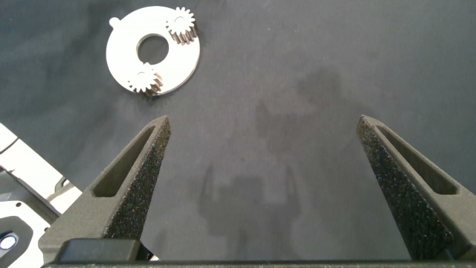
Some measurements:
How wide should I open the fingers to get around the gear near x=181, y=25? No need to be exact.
4 cm or so.
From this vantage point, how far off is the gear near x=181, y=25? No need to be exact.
It's 34 cm away.
